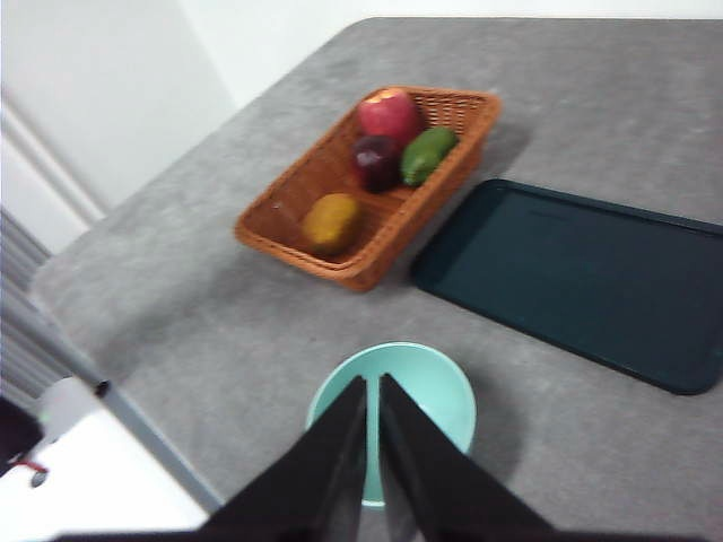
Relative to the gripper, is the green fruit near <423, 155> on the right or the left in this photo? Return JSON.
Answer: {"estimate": "right"}
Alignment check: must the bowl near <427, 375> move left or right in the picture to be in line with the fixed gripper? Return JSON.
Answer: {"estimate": "left"}
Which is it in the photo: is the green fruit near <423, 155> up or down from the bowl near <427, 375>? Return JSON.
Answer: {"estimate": "up"}
